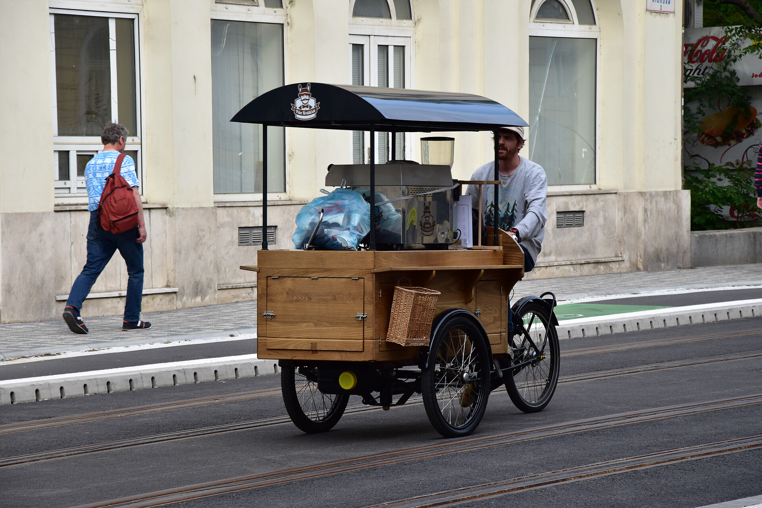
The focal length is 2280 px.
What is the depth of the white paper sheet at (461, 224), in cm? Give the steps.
Endpoints: (462, 195), (463, 247)
Real size ≈ 34.2 cm
Size in pixels = √((463 − 462)² + (247 − 195)²) = 52 px
Distance from the camera = focal length × real size ÷ size in pixels = 2280 × 34.2 ÷ 52 = 1499.5 cm
